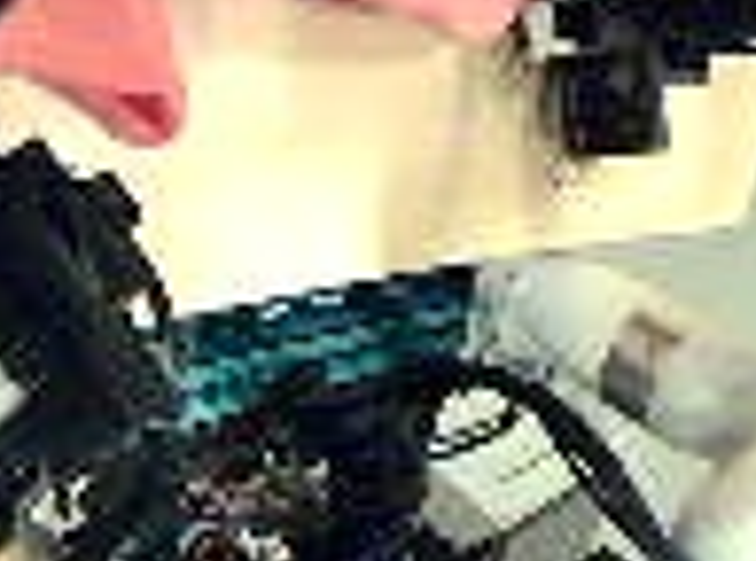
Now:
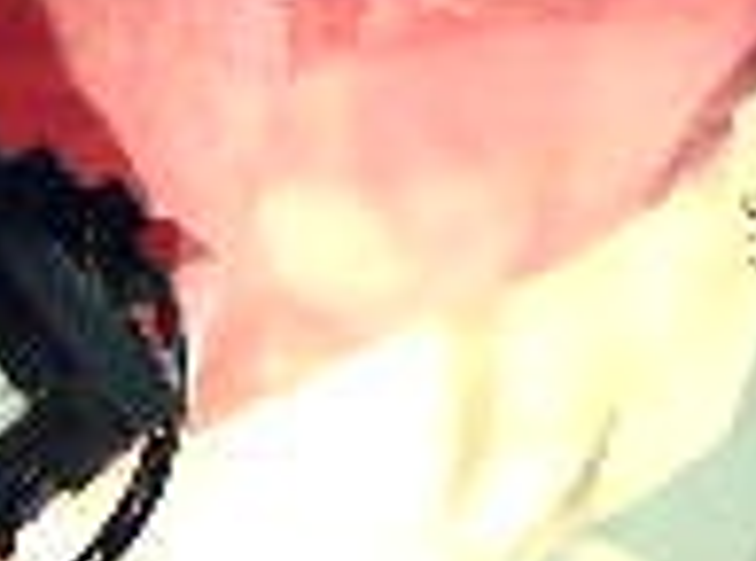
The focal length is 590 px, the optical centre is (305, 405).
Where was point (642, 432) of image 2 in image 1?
hidden
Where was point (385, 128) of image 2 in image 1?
out of view
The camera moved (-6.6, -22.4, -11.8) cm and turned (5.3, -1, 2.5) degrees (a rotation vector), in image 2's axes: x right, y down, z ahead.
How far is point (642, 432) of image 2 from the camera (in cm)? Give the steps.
Same point in image 1: hidden, so can't triangulate
Estimated depth ≈ 53.6 cm
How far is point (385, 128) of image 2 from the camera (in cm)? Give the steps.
Same point in image 1: out of view, so can't triangulate
Estimated depth ≈ 21.9 cm
